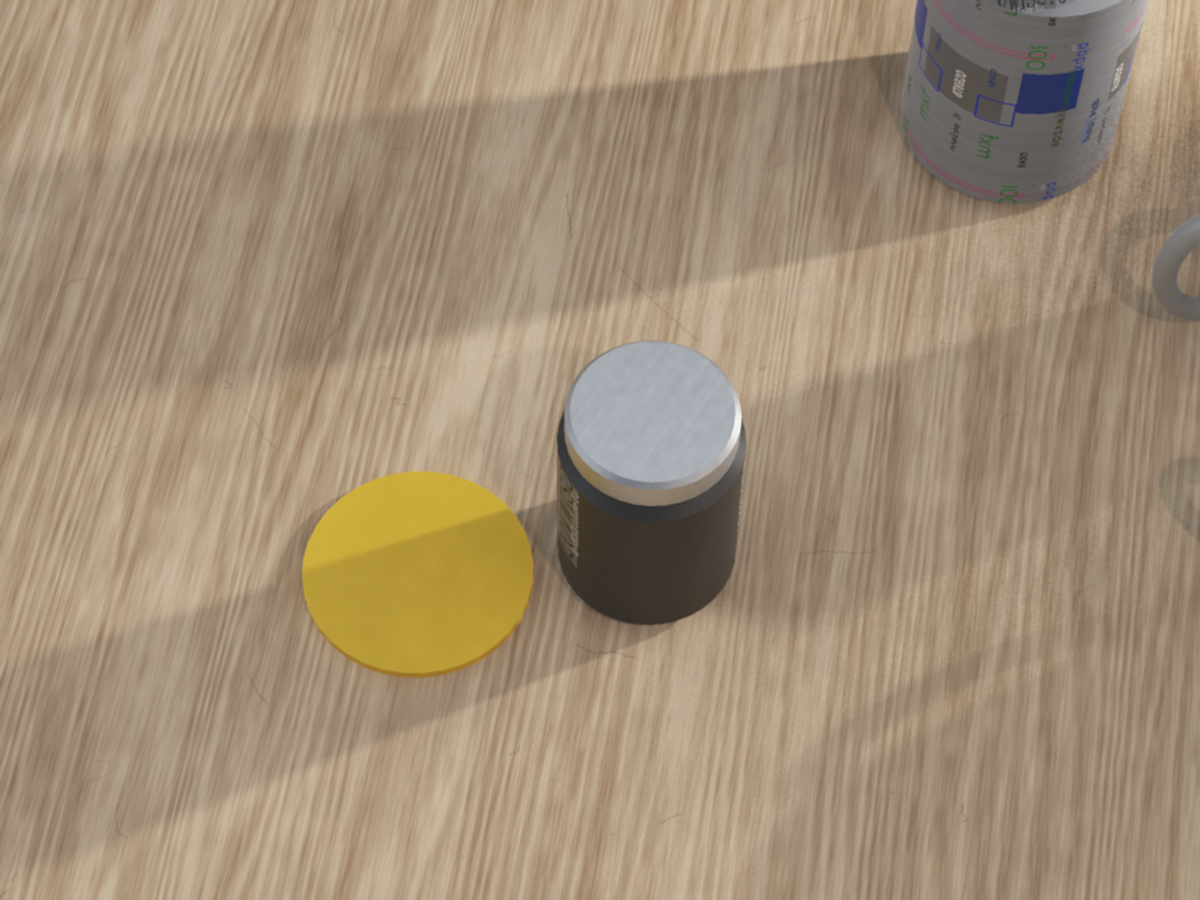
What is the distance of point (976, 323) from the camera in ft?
4.017

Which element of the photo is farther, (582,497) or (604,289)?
(604,289)

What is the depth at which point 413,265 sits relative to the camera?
123.7 centimetres

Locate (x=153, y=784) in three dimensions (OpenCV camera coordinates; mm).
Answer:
(-164, 123, 1115)

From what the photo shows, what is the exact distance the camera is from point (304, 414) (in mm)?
1199

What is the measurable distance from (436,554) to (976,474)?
214 mm

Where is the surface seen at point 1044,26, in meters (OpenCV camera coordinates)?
(0.169, -0.161, 1.151)

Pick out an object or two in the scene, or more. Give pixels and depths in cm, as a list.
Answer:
- coaster (417, 574): 115.7 cm

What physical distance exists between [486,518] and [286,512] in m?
0.078

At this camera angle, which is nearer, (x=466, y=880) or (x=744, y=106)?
(x=466, y=880)

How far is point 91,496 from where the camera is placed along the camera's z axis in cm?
117.9

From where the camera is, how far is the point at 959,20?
1171 mm

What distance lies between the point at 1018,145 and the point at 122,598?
15.62 inches

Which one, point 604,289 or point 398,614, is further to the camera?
point 604,289

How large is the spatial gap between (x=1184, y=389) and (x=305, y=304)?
1.161 feet

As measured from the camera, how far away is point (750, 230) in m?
1.247

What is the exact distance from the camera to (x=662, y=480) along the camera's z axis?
106.4 cm

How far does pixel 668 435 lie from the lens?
1074 mm
